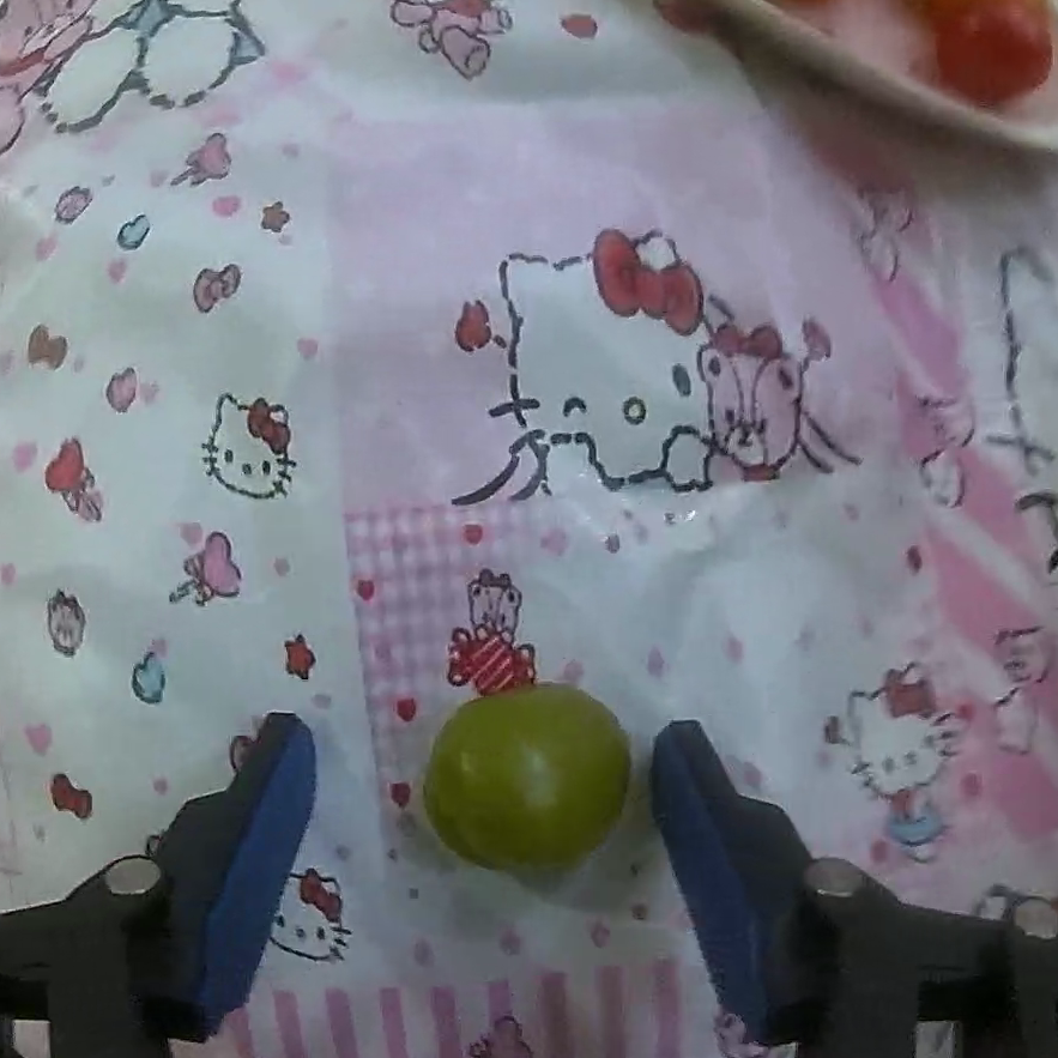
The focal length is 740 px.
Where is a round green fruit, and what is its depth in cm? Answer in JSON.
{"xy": [525, 780], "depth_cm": 10.1}
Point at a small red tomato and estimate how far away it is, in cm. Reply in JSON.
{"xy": [991, 49], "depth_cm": 13.4}
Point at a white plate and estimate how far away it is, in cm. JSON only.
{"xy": [818, 38], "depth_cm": 12.0}
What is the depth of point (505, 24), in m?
0.139
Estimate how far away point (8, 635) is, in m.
0.114
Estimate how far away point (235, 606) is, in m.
0.118
